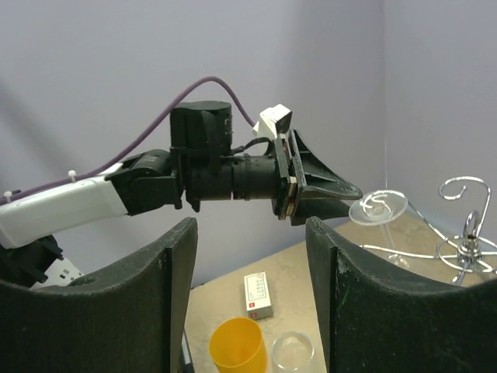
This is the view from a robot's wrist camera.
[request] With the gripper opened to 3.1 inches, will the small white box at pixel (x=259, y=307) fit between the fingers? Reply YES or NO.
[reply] YES
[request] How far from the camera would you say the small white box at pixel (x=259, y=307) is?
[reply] 67.1 centimeters
